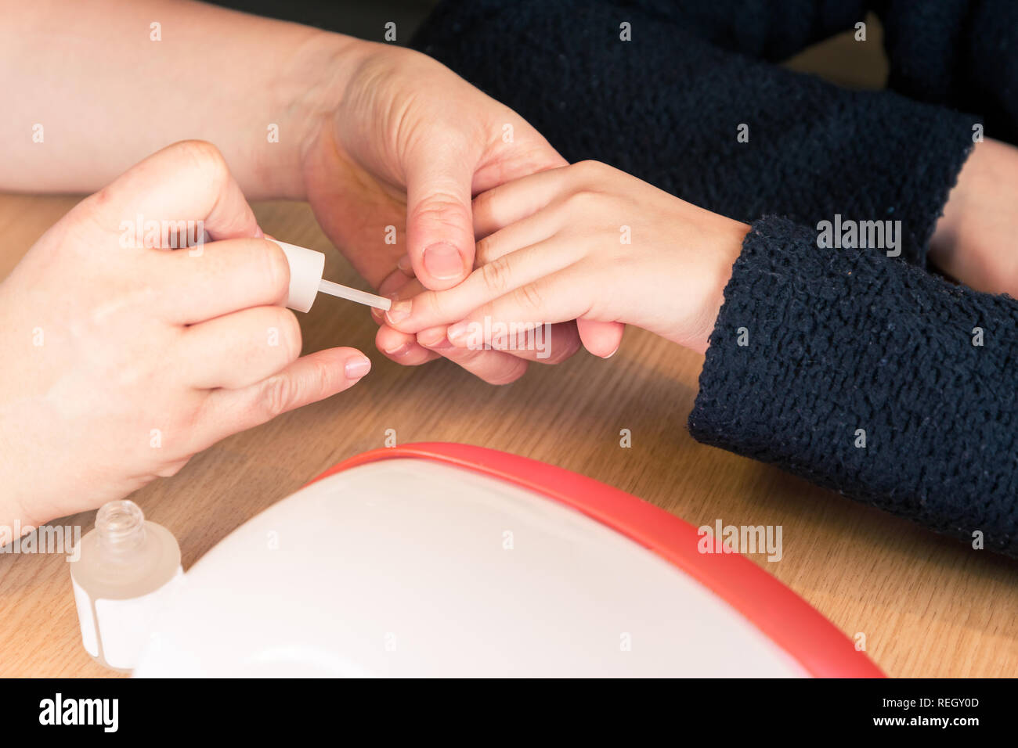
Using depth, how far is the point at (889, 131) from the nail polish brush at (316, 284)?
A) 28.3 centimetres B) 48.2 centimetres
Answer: A
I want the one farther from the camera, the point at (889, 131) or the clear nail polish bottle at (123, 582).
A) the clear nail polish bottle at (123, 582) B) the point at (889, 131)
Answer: B
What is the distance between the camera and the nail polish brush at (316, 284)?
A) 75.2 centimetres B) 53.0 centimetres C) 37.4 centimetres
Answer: B
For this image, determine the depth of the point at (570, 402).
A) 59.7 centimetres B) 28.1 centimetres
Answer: A
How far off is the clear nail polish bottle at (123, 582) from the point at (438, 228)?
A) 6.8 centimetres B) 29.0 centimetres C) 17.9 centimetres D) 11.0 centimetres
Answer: C
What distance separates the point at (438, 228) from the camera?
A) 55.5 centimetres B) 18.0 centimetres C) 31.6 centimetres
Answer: A
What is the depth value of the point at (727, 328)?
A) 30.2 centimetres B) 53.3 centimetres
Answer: B
